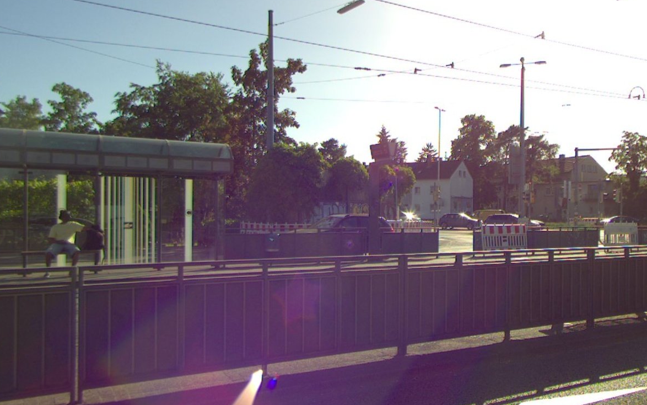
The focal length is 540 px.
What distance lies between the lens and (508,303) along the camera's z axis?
5.96m

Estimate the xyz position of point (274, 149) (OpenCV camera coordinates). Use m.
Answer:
(-2.16, -2.30, 24.72)

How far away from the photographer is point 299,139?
85.6ft

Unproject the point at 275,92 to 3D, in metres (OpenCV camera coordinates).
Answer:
(-2.63, -5.97, 31.17)

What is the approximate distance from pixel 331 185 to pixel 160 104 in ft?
99.4

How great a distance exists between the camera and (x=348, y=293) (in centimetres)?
498

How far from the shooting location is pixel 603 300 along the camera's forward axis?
672cm

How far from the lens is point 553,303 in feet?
20.6

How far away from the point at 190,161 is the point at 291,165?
12500 mm

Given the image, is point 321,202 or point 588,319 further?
point 321,202

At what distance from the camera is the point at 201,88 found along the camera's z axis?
169 ft

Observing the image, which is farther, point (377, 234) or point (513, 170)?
point (513, 170)

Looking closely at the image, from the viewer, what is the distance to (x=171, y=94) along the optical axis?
164ft

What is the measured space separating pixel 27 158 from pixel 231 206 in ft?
59.4

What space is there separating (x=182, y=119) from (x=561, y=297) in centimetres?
5064

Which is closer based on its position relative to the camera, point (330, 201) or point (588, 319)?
point (588, 319)

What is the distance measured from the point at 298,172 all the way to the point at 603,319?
19.0 meters

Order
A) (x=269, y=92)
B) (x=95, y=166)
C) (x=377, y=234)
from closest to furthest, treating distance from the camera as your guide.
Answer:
(x=95, y=166) → (x=377, y=234) → (x=269, y=92)

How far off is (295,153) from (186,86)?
29.5m

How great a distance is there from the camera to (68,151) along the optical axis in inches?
452

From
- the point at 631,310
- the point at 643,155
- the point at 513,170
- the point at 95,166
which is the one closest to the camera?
the point at 631,310

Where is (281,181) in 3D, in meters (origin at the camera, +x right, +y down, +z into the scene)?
(-1.88, -0.92, 24.79)

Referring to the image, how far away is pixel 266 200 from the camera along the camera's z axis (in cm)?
2503
